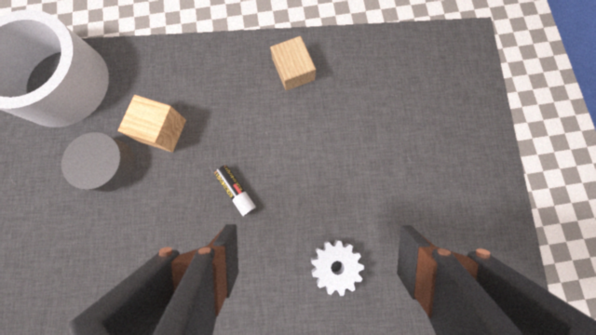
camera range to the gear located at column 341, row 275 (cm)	24.2
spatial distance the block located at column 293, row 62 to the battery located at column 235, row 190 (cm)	13.4
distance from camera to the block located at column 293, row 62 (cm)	27.3
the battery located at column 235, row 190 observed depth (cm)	25.9
